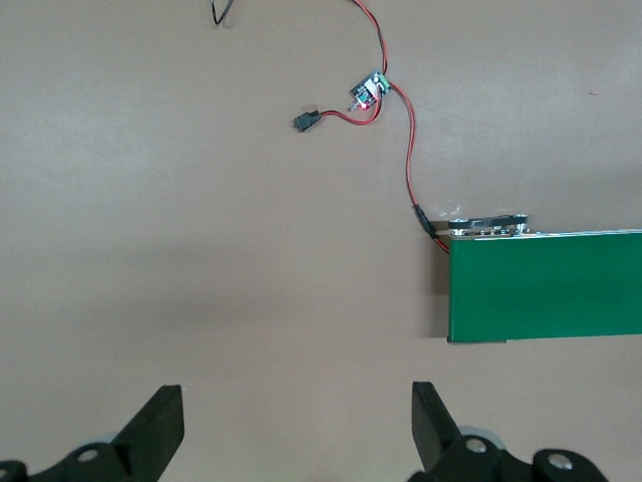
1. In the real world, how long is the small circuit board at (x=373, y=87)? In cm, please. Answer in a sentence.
The longest visible dimension of the small circuit board at (x=373, y=87) is 5.9 cm.
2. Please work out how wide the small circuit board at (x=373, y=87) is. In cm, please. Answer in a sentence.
The small circuit board at (x=373, y=87) is roughly 3.7 cm across.
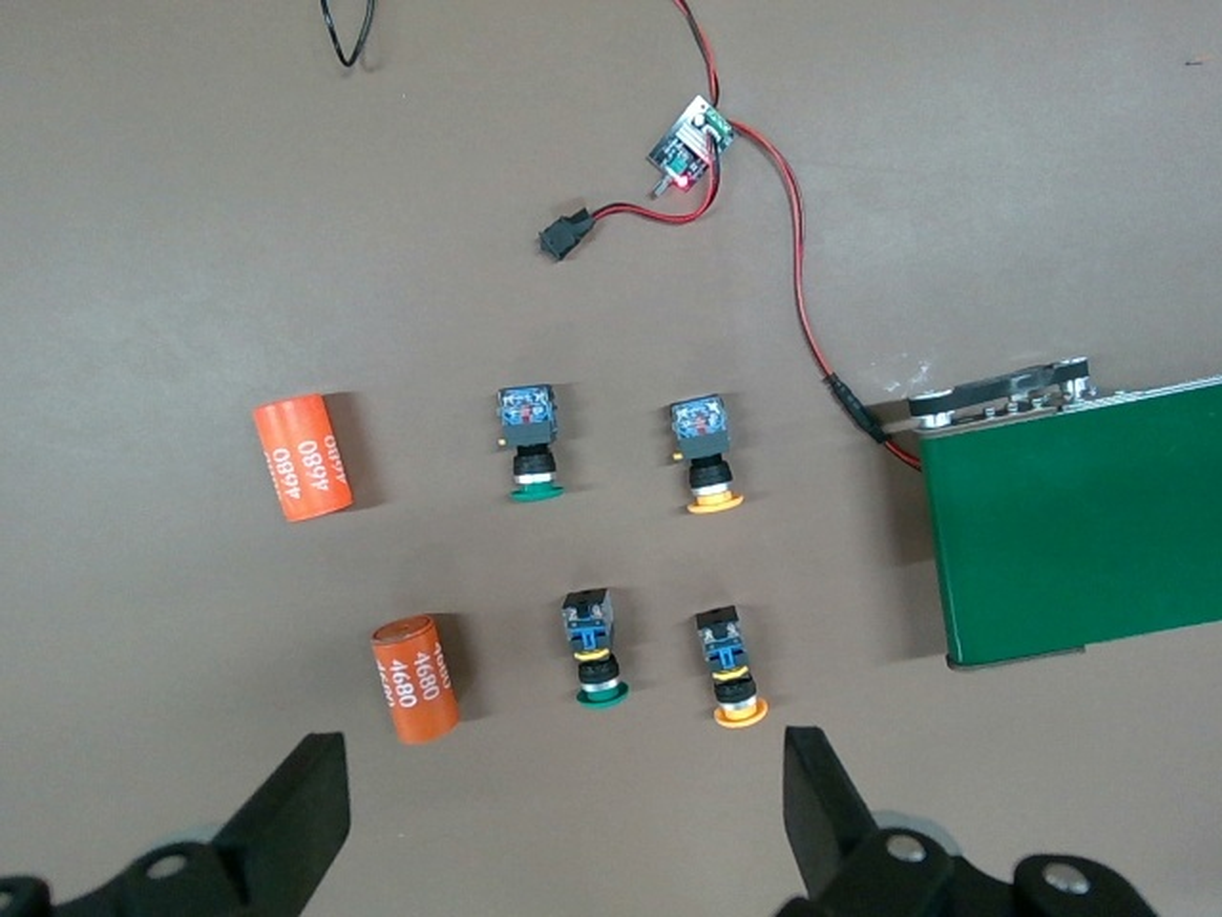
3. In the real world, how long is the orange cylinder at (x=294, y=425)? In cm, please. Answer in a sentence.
The longest visible dimension of the orange cylinder at (x=294, y=425) is 8.0 cm.
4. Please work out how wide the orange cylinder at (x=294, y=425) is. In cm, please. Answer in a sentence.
The orange cylinder at (x=294, y=425) is roughly 4.7 cm across.
